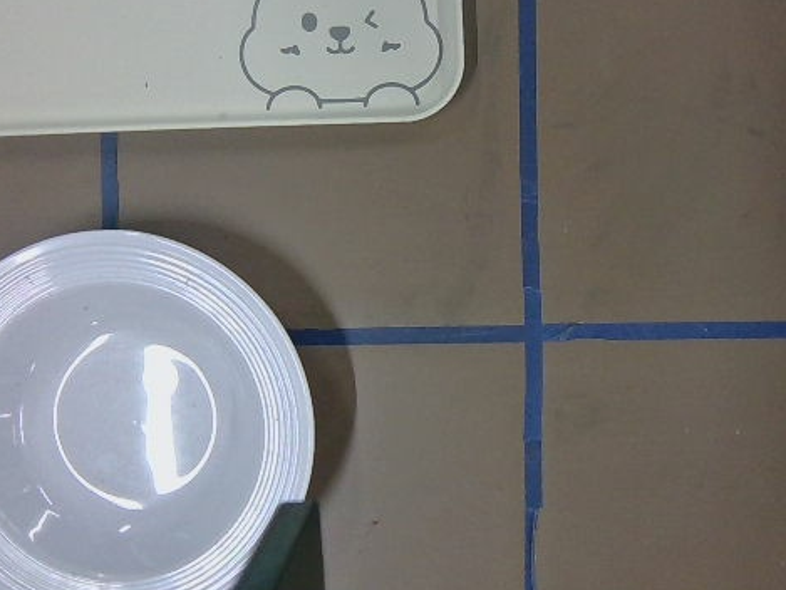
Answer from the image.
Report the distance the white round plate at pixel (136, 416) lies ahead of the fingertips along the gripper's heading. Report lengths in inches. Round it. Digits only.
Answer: 11
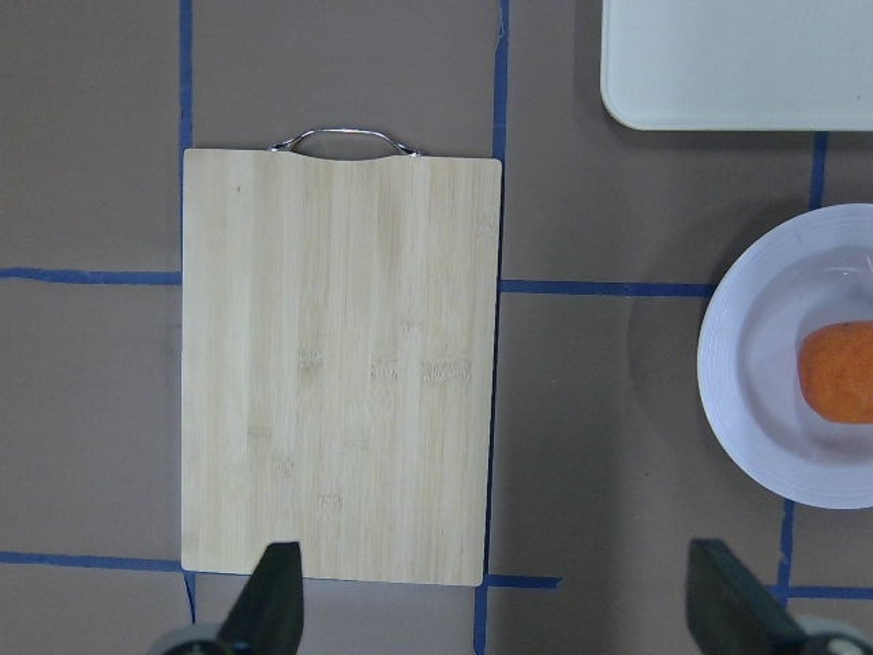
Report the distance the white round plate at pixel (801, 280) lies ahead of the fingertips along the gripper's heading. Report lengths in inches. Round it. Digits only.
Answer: 12
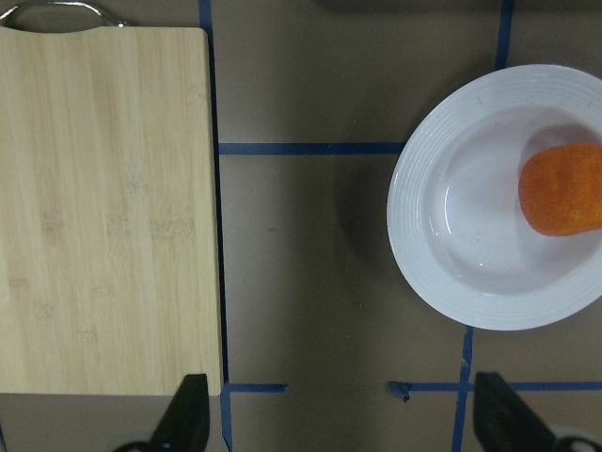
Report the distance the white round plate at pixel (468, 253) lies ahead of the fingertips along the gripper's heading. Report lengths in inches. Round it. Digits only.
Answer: 9
